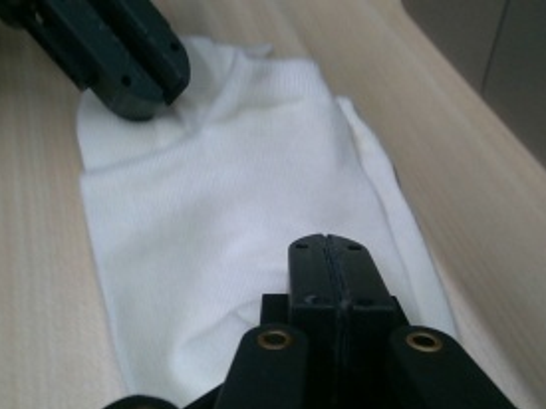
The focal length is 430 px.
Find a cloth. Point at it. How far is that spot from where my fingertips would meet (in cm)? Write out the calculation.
Where the fingertips would meet: at (315, 263), depth ≈ 11.2 cm
Cloth: at (257, 169), depth ≈ 13.7 cm
Forward = object depth - fingertip depth = 13.7 - 11.2 = 2.5 cm
Right of the fingertips ≈ -1.6 cm
Down from the fingertips ≈ -2.8 cm
Distance = √(forward² + right² + down²) = √(2.5² + (-1.6)² + (-2.8)²) = 4.1 cm
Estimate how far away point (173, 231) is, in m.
0.131
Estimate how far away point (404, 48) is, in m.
0.172
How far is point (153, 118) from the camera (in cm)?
15.2
